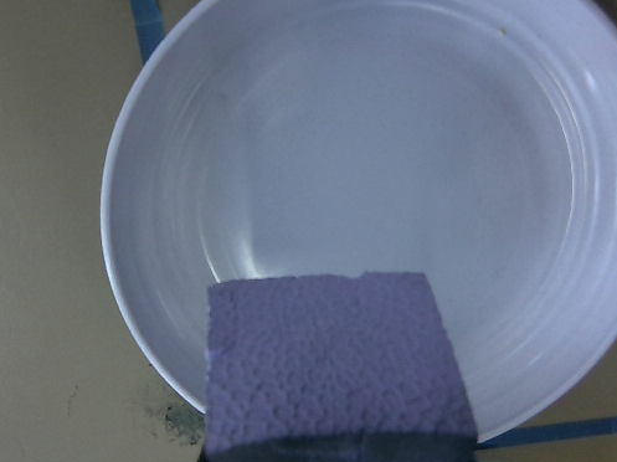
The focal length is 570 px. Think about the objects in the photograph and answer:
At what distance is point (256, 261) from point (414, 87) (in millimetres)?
91

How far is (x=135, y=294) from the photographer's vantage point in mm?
216

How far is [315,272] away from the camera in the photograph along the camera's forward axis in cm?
23.6

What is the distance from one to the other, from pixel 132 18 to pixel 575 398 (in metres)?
0.248

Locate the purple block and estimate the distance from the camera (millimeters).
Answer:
(333, 383), 114 millimeters

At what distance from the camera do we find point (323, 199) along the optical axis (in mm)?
225

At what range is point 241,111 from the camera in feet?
0.685

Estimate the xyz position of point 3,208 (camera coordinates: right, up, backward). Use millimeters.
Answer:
(-122, 9, -224)

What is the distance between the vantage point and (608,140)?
21.1cm

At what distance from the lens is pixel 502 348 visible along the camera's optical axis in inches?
9.69

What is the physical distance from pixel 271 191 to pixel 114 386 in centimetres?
11.6

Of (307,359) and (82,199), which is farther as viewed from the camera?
(82,199)

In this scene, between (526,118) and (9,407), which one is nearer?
(526,118)

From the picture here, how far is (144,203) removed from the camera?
0.208 metres

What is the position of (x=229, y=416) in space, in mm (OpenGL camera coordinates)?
(-15, -36, -112)

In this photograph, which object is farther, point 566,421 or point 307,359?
point 566,421

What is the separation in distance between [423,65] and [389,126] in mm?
25

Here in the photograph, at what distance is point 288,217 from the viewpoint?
0.227 metres
